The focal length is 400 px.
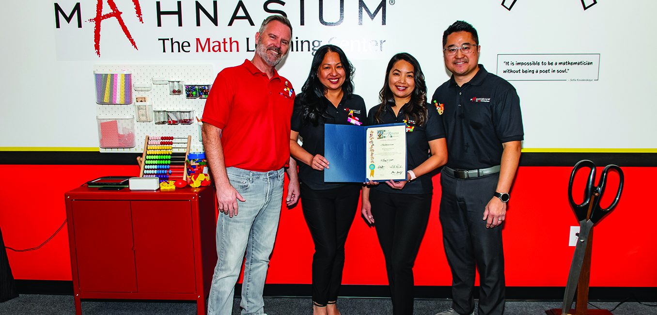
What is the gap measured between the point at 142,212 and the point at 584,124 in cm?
325

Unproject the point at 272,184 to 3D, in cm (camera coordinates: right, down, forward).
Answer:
(-36, 17, 256)

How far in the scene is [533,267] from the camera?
10.6 ft

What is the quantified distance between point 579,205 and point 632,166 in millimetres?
627

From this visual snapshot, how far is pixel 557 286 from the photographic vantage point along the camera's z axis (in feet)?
10.7

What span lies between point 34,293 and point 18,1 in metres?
2.32

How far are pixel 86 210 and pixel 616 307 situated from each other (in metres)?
3.98

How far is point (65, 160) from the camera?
3158mm

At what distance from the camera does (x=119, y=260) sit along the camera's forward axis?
2814mm

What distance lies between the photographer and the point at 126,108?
3105mm

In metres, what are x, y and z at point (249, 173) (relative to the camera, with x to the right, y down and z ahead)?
(-0.48, 0.10, 2.47)

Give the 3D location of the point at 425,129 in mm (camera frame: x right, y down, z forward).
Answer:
(589, -173, 2463)

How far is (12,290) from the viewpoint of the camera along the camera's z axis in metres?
3.23

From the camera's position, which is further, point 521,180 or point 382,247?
point 521,180

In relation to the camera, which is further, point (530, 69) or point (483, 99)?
point (530, 69)

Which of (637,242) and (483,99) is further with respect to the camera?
(637,242)

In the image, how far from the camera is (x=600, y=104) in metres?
3.01

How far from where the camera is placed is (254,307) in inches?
111

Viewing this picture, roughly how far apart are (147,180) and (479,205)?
2194mm

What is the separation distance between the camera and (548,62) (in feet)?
9.73

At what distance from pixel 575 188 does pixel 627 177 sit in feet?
1.31
